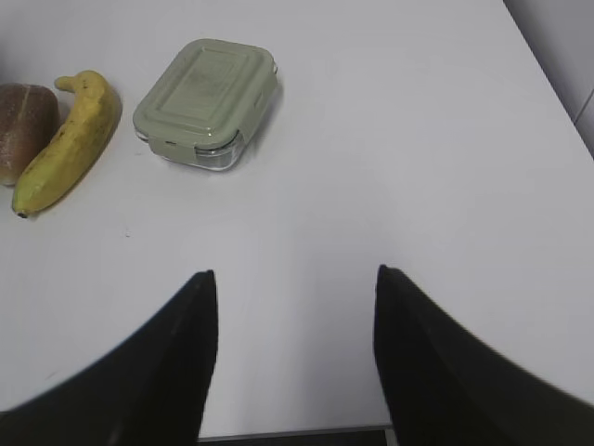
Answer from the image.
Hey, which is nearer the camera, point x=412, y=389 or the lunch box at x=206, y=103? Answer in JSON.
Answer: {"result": "point x=412, y=389"}
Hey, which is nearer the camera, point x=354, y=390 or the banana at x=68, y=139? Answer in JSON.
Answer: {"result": "point x=354, y=390"}
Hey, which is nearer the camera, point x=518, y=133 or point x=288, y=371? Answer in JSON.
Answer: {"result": "point x=288, y=371"}
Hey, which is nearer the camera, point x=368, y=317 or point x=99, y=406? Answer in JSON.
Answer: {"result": "point x=99, y=406"}
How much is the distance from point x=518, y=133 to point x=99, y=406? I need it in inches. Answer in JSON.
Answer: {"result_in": 18.4}
